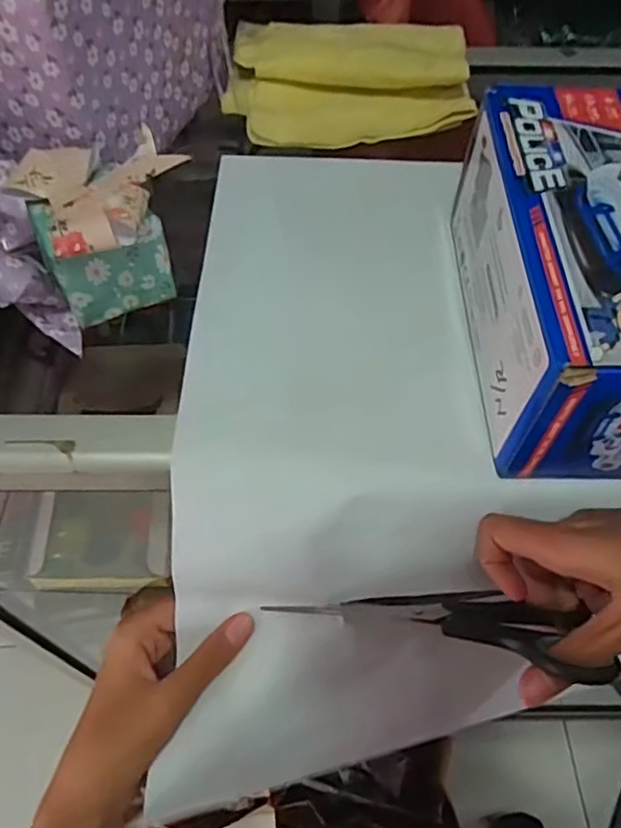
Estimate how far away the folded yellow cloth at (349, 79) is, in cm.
46.0
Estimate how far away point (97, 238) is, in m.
0.315
